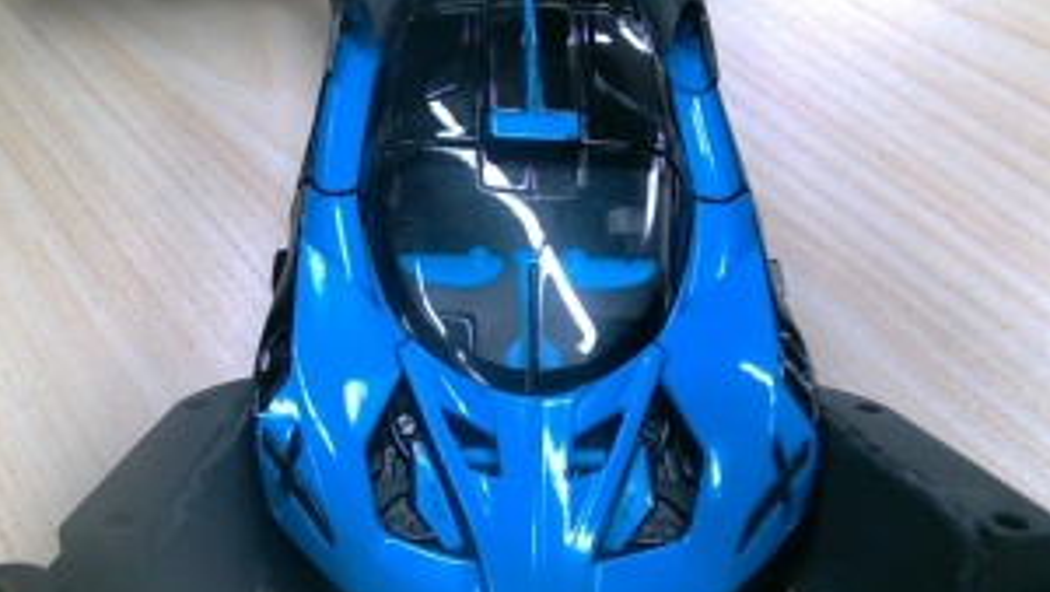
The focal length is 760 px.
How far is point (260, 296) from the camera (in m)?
0.13
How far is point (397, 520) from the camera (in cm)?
7.8
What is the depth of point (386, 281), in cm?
8.2
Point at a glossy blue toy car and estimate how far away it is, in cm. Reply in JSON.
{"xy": [533, 383], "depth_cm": 7.7}
